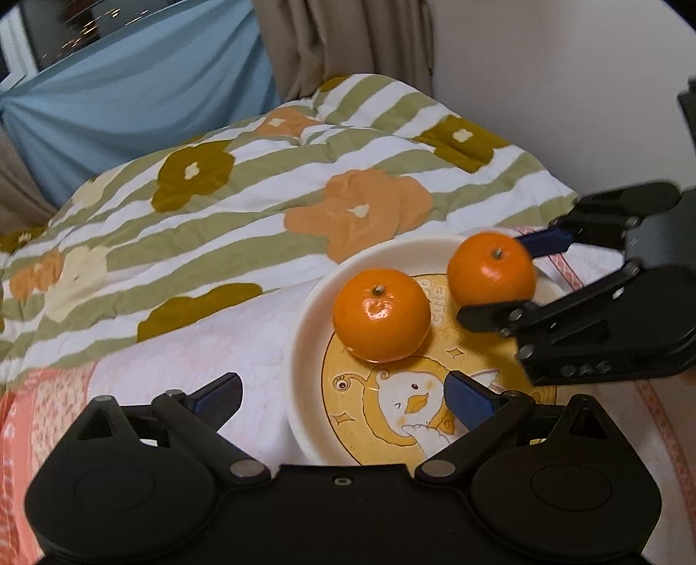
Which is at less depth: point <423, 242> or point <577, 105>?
The closer one is point <423, 242>.
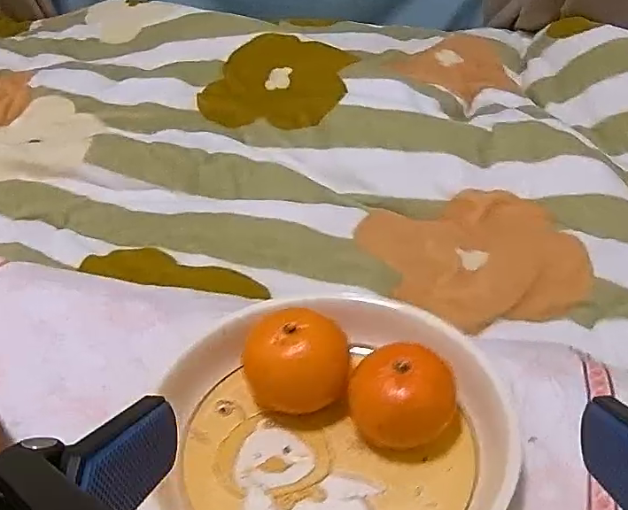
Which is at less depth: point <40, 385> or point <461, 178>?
The closer one is point <40, 385>.
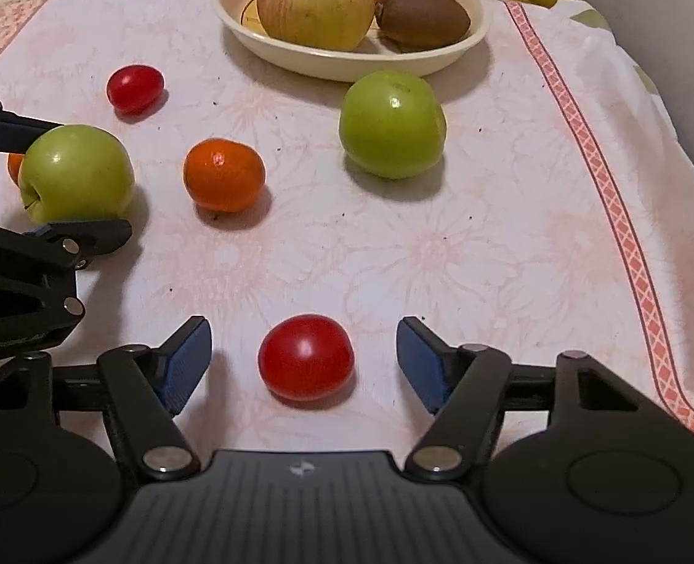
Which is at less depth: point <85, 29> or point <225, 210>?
The closer one is point <225, 210>.
